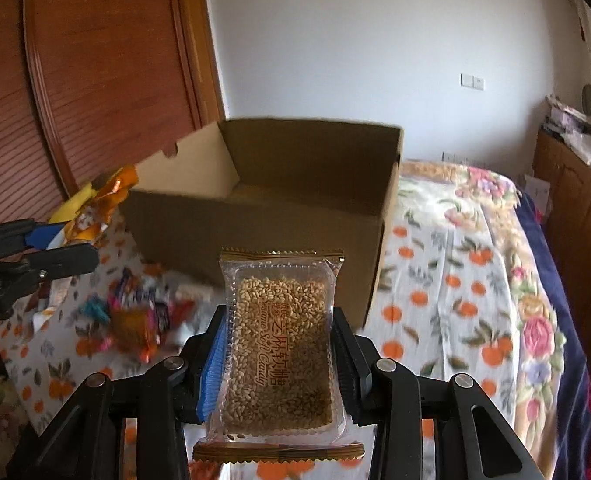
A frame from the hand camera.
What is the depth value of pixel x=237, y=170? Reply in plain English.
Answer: It's 46.5 centimetres away.
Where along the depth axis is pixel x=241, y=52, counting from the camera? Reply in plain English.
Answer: Roughly 172.1 centimetres.
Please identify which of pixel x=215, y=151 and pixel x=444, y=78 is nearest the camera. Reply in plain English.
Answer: Pixel x=215, y=151, by the look of it.
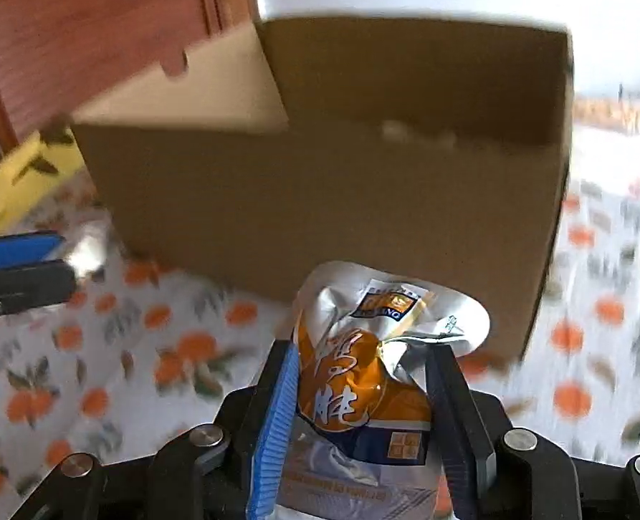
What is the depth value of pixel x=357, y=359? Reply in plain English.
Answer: It's 11.2 centimetres away.
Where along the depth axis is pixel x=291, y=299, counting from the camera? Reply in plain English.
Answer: Roughly 26.0 centimetres.
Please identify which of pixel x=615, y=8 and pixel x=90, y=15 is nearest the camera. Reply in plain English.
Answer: Pixel x=90, y=15, by the look of it.
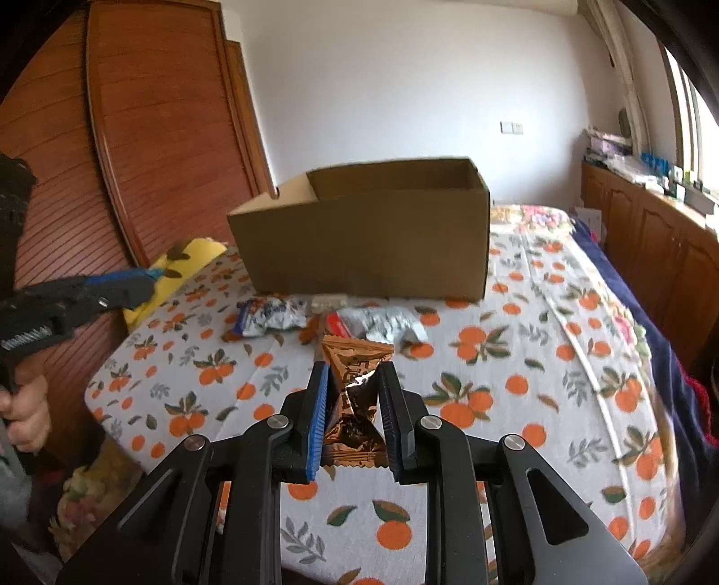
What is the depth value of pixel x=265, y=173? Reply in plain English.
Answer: It's 205.5 centimetres away.
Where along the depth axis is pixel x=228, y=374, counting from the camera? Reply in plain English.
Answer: Roughly 25.7 centimetres.
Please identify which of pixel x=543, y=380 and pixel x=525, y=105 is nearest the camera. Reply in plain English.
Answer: Pixel x=543, y=380, by the look of it.
